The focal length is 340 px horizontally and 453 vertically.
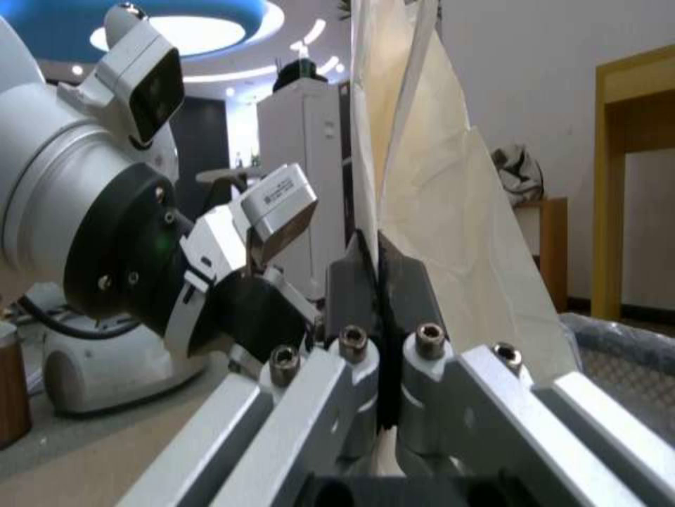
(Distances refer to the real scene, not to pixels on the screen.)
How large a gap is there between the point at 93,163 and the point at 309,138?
1.920 meters

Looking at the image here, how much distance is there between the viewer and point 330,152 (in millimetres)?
2162

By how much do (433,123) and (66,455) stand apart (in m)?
1.297

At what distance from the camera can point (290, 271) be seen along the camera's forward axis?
2.215m

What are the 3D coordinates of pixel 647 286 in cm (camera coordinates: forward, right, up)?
(151.6, 135.2, -9.9)

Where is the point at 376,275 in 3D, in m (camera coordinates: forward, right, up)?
(0.115, 0.012, -0.005)

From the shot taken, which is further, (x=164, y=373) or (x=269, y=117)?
(x=269, y=117)

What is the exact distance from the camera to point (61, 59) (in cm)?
489.1

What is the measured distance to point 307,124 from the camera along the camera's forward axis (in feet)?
6.676

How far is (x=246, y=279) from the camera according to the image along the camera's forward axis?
196 mm

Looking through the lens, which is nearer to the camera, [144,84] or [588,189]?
[144,84]

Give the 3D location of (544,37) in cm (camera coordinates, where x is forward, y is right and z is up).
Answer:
(177.8, 105.7, 85.4)

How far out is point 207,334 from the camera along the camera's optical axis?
0.630ft

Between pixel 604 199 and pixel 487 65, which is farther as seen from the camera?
pixel 487 65

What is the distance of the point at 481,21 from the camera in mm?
2020

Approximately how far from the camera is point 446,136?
0.191 m

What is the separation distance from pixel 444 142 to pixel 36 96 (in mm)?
232

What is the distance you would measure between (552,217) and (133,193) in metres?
1.547

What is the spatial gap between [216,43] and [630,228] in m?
5.176

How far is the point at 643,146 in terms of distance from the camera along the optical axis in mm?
1440

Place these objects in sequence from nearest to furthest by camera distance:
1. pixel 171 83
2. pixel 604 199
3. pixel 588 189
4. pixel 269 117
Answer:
pixel 171 83, pixel 604 199, pixel 588 189, pixel 269 117

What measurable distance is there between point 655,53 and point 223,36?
5078mm

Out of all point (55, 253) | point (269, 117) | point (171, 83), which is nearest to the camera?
point (55, 253)
